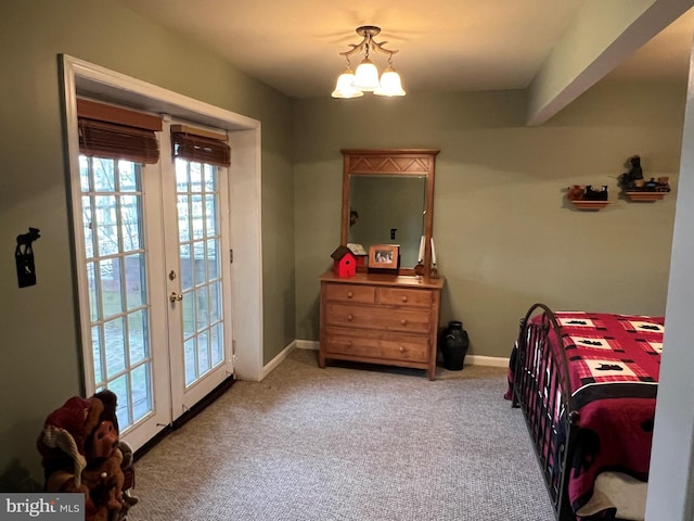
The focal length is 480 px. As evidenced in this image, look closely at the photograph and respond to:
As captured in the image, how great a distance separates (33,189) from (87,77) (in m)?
0.56

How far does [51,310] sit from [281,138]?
2.59 m

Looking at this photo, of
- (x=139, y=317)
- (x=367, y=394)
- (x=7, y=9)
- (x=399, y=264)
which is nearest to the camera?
(x=7, y=9)

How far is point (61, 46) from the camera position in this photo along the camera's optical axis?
1897 mm

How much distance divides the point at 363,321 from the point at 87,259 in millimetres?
2220

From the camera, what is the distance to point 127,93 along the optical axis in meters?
2.32

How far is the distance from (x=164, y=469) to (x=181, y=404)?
578 mm

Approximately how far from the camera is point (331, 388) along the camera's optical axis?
12.2 ft

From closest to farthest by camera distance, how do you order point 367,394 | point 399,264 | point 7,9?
point 7,9, point 367,394, point 399,264

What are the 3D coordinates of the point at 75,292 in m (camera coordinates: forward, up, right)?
(2.04, -0.14, -1.16)

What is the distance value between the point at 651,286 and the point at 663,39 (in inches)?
80.3

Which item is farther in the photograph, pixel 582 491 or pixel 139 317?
pixel 139 317

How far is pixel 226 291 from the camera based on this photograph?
3.69 m

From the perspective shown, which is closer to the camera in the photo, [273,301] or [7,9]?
[7,9]

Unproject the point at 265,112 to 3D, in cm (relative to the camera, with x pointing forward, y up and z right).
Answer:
(375, 116, -64)

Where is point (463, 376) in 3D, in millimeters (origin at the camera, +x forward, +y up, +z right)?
(3994, -964, 973)

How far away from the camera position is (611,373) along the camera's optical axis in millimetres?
2242

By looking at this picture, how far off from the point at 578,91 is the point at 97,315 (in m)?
2.79

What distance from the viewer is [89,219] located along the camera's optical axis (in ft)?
7.62

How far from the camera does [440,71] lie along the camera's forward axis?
3346 mm

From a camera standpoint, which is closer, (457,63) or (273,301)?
(457,63)

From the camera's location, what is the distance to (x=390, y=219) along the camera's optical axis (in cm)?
427

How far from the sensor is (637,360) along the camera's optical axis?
241 cm
